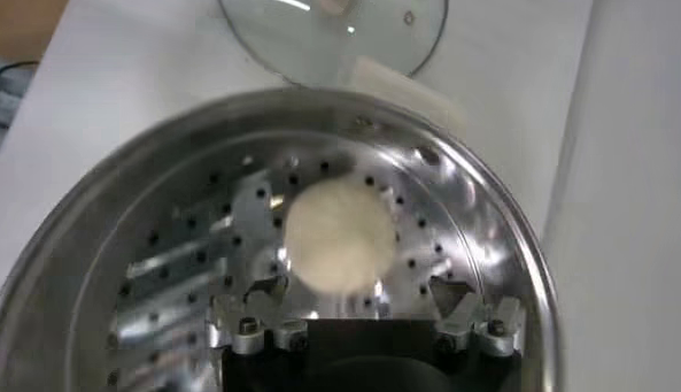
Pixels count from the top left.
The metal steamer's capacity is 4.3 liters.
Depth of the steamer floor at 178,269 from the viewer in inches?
9.6 in, roughly.
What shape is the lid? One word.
Round
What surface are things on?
They are on a white tabletop.
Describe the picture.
A gripper reaches over a shiny metal steamer with a pale bun-like item inside, and a glass lid lies nearby on a white surface.
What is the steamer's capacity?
The steamer's capacity is 4.3 liters.
